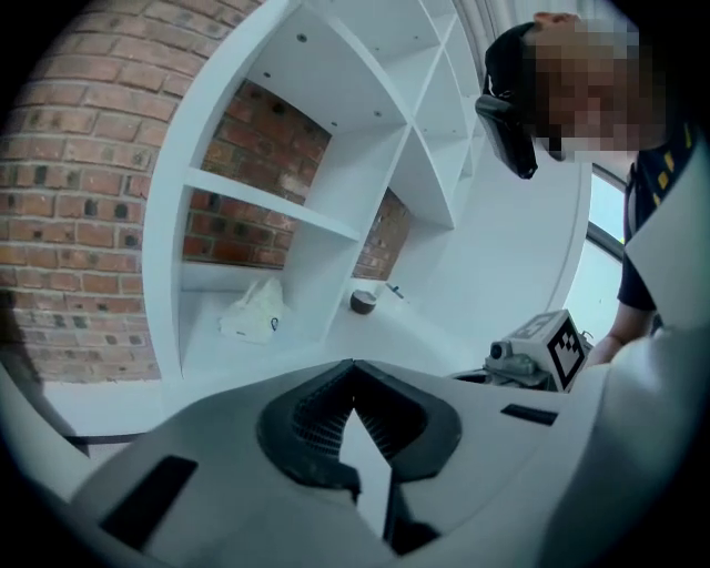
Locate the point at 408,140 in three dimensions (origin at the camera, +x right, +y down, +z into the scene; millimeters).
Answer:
(124, -328, 309)

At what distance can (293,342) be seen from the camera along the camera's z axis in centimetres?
33.0

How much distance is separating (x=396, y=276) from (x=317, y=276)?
732 mm

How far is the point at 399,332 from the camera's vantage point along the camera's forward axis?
2.043ft

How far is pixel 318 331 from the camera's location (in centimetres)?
35.0

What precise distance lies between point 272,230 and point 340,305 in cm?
34.8

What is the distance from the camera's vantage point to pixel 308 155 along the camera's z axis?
0.442 meters

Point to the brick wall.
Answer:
(79, 166)

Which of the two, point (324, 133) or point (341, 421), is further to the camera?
point (324, 133)

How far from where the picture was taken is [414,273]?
3.099 ft

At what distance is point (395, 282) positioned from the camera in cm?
101.3

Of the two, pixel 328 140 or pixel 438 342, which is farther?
pixel 438 342

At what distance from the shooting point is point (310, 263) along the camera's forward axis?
38.0cm

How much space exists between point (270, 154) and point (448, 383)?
0.570 meters

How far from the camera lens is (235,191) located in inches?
5.55

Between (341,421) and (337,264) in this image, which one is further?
(337,264)

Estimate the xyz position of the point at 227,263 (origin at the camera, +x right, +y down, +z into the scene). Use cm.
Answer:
(-37.0, -5.6, 42.2)

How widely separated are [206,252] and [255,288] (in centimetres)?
25.3

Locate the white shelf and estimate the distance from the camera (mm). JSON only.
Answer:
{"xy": [273, 206], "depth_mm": 179}
